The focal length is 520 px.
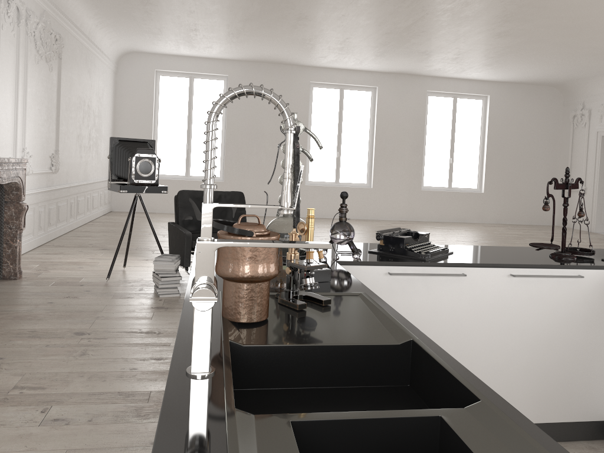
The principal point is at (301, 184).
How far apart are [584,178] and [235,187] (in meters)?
8.95

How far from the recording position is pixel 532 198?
14346 mm

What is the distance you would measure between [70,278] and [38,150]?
247 centimetres

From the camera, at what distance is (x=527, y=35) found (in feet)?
30.3

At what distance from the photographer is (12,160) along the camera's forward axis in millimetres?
4986

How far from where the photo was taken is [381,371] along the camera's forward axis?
1.29 m

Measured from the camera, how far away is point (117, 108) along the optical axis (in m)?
12.4

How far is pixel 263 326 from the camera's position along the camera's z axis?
1.37 m

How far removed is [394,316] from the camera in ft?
4.93

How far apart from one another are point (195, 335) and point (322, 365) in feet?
1.25

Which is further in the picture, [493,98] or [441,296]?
[493,98]

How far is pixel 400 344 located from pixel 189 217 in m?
4.85

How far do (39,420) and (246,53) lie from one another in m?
10.3

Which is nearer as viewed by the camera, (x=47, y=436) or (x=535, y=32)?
(x=47, y=436)

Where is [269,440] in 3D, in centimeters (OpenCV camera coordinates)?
(-5, 40, 81)

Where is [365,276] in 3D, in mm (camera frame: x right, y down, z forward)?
(289, 418, 2380)

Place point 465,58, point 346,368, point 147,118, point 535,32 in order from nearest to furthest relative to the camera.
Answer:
1. point 346,368
2. point 535,32
3. point 465,58
4. point 147,118

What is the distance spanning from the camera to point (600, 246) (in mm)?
10308

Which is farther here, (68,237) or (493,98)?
(493,98)

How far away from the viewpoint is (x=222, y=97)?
1016 mm

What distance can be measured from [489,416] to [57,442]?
2.18 metres

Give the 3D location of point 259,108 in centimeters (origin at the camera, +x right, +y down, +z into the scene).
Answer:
(-105, -189, 1299)

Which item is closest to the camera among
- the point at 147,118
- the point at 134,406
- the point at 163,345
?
the point at 134,406
